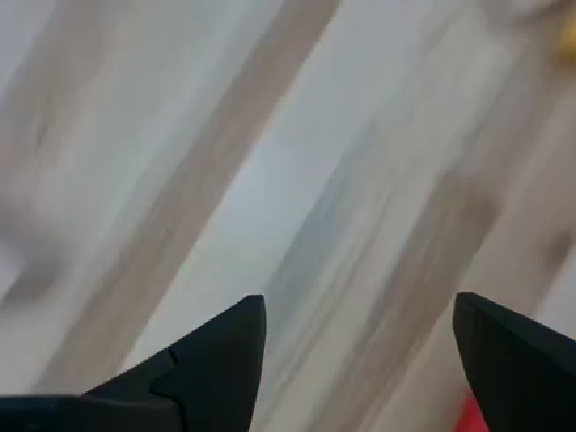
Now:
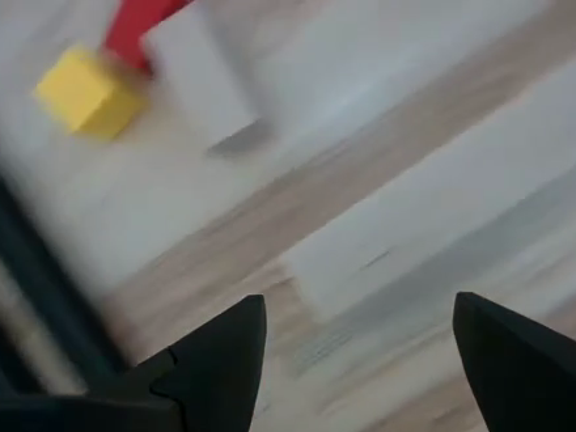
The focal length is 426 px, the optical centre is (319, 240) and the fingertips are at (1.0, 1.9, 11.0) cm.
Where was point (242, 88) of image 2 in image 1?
[1, 245]
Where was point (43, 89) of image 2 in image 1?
out of view
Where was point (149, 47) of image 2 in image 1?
out of view
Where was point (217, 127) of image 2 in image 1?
out of view
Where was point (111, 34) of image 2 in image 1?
out of view
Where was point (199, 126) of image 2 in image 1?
out of view
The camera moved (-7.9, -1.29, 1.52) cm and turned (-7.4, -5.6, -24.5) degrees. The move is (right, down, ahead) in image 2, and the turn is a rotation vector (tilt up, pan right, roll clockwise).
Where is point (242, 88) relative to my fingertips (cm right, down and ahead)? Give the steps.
In image 1: (1, 245)
Lens distortion: small
Corrected for the turn = (1, 245) rotated by (7.4, 5.6, 24.5) degrees = (90, 73)
Shift in x = 90 − 242 = -152 px
Pixels from centre = 90 − 319 = -229 px
Depth = (focal length × move right − pixels from centre × move ahead) / shift = (426 × (-7.9) − (-229) × 1.52) / (-152) = (-3365.4 − (-348.08)) / (-152) = -3017.32 / (-152) = 19.9 cm
Right of the camera = (x − centre x) × depth / focal length = (242 − 319) × 19.9 / 426 = -3.6 cm
Down from the camera = (y − centre y) × depth / focal length = (88 − 240) × 19.9 / 426 = -7.1 cm
Offset = (right, down, depth) − fingertips = (-3.6, -7.1, 19.9) − (1.0, 1.9, 11.0) = (-4.6, -9.0, 8.9) cm
Between the fingers? no
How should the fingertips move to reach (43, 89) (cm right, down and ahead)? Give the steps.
In image 1: out of view, so can't triangulate
Depth ≈ 20.3 cm
Right of the camera ≈ -13.3 cm
Down from the camera ≈ -7.3 cm
Offset = (right, down, depth) − fingertips = (-13.3, -7.3, 20.3) − (1.0, 1.9, 11.0) = (-14.3, -9.2, 9.3) cm
Between the fingers? no
